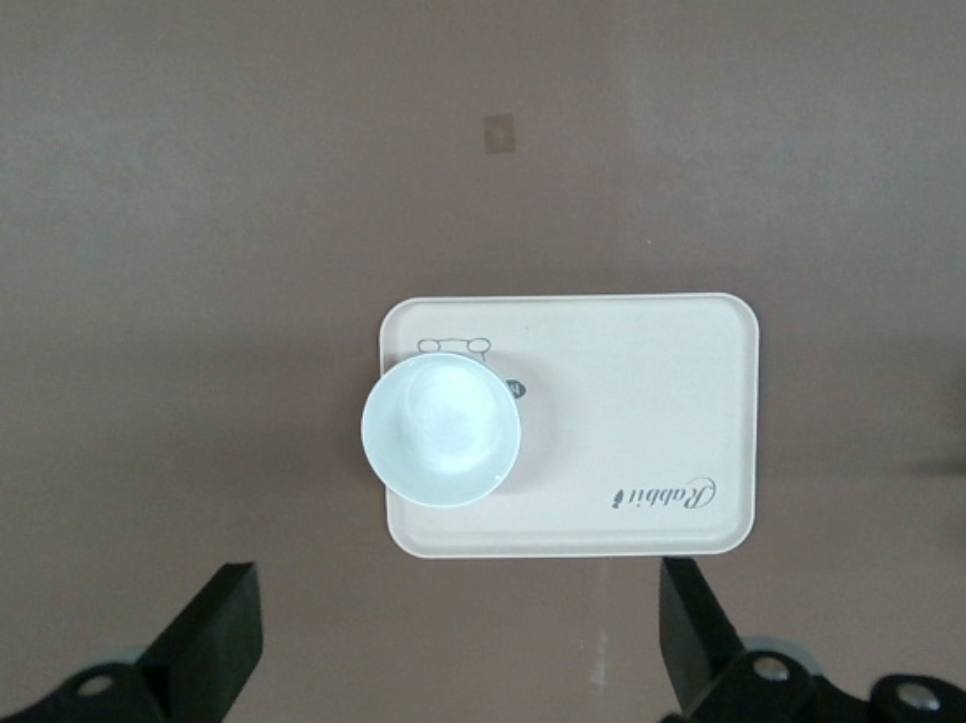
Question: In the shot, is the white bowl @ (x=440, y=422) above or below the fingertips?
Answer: above

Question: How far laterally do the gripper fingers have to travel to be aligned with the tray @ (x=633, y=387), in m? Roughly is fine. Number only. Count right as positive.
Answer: 0.11

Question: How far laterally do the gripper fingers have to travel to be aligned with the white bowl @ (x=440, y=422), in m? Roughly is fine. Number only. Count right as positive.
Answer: -0.04

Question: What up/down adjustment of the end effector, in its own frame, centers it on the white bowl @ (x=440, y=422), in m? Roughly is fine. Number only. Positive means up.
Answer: -0.06

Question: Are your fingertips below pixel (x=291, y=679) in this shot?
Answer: no

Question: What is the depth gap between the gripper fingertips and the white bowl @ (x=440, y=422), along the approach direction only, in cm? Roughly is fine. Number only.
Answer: 38

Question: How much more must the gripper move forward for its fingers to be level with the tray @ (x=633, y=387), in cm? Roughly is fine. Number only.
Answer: 39

